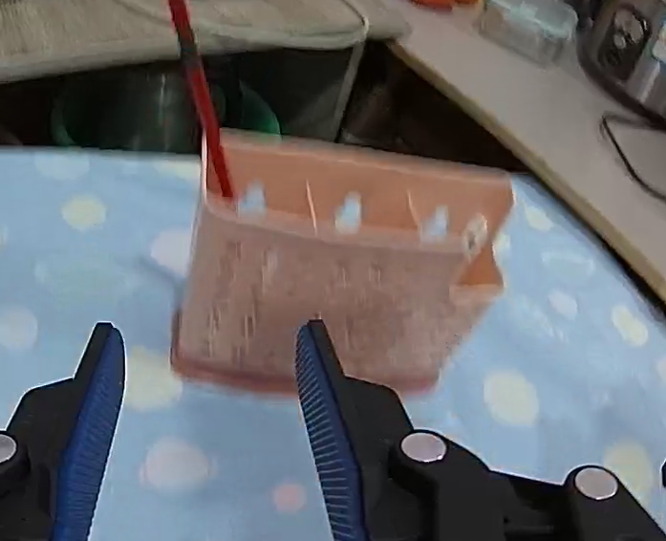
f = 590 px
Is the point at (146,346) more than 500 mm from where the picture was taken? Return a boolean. False
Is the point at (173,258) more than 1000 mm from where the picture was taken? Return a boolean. False
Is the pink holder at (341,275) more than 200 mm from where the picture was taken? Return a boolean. True
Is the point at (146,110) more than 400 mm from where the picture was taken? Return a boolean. True
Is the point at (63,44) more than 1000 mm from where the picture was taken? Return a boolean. False
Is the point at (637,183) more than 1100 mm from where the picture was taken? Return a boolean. False
